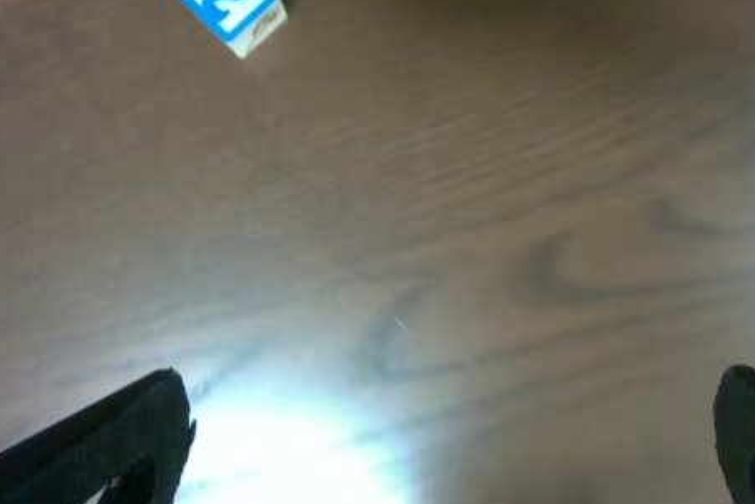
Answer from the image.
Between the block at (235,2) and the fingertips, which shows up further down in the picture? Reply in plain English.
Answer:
In the picture, the fingertips appear further down.
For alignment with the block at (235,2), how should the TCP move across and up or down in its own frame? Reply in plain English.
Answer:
To line the gripper up with the block at (235,2) in its own frame, it should move 3.4 inches to the left and 2.3 inches up.
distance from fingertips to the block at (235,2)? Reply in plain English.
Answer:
Straight-line range from the fingertips to the block at (235,2): 7.6 inches.
